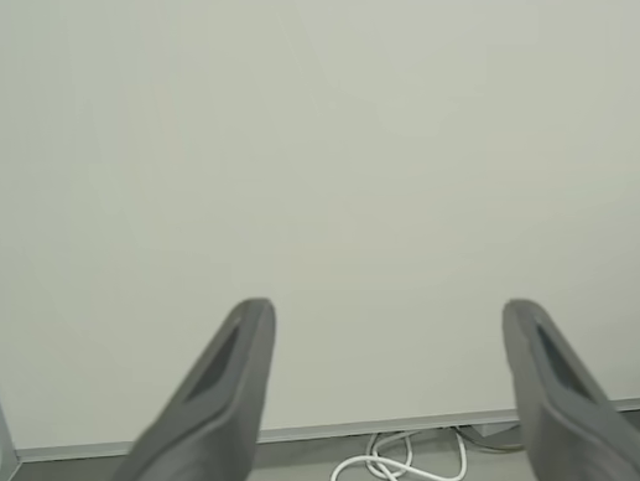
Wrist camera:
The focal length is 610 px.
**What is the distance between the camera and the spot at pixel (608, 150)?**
69.7 cm

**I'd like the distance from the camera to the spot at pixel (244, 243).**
73.5 cm

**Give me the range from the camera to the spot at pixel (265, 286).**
75.3 cm

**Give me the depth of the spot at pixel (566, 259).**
74.4 cm

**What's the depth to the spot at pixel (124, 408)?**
81.1 cm

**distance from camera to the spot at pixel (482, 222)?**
72.7 cm

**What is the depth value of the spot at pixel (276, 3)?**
64.6 cm

